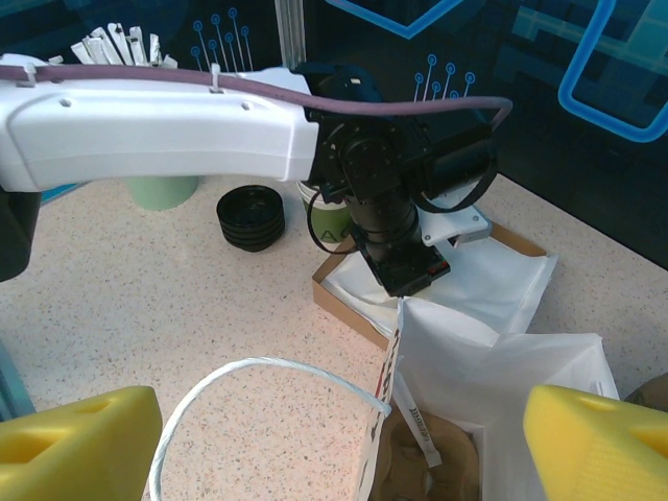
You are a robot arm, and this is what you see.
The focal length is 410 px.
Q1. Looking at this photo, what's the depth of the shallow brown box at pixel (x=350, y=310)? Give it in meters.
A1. 0.471 m.

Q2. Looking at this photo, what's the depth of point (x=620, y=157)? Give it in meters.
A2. 0.521 m.

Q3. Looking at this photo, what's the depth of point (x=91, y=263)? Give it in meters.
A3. 0.572 m.

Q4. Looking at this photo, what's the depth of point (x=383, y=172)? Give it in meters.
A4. 0.286 m.

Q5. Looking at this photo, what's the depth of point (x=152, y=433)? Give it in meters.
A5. 0.091 m.

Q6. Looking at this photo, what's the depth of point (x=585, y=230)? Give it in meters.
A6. 0.599 m.

